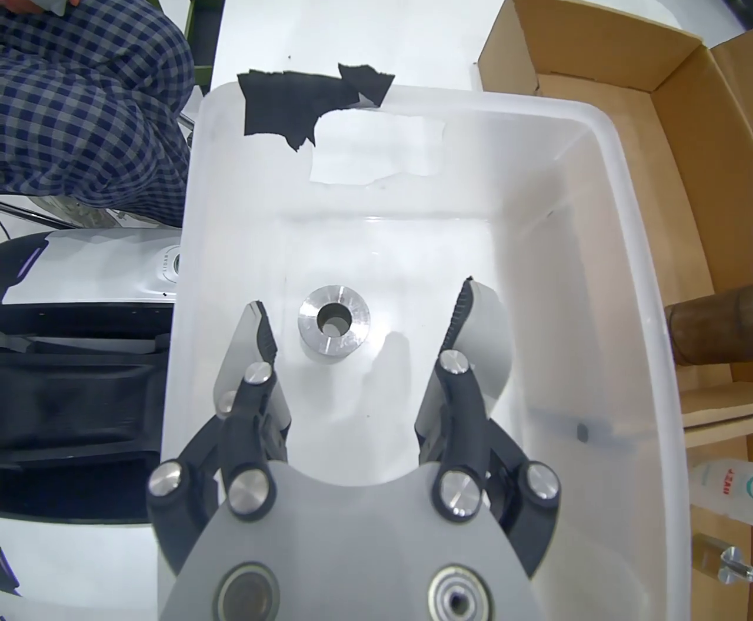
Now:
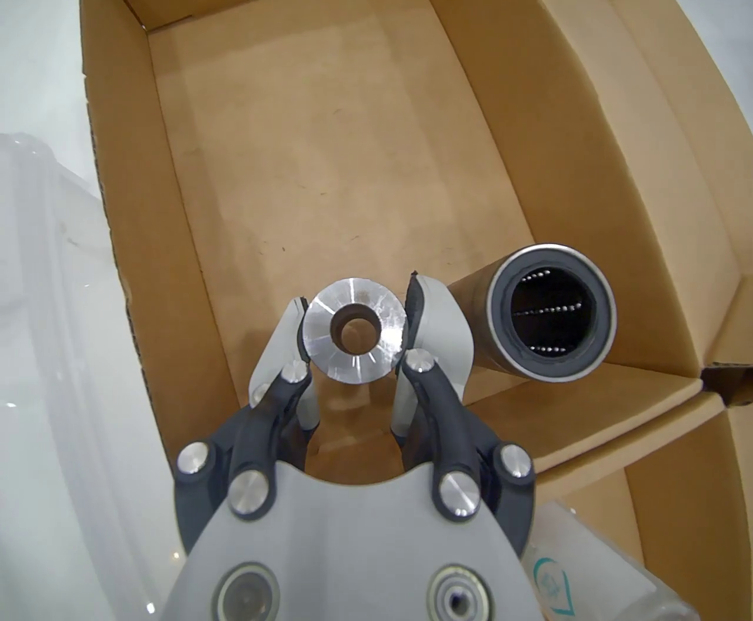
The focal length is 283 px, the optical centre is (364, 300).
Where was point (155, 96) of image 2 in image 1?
hidden
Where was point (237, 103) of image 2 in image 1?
hidden
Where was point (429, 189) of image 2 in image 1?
[660, 238]
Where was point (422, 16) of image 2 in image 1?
[656, 127]
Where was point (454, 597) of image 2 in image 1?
on the gripper
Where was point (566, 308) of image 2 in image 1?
out of view
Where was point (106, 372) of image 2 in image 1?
[425, 292]
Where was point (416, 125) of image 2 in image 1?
[653, 194]
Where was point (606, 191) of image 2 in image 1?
out of view
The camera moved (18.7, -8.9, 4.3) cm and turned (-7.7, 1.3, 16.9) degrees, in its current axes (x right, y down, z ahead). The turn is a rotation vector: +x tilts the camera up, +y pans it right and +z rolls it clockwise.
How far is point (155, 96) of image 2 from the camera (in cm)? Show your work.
In image 1: hidden, so can't triangulate
Estimated depth ≈ 17.2 cm
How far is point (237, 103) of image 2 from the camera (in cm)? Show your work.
In image 1: hidden, so can't triangulate
Estimated depth ≈ 17.8 cm
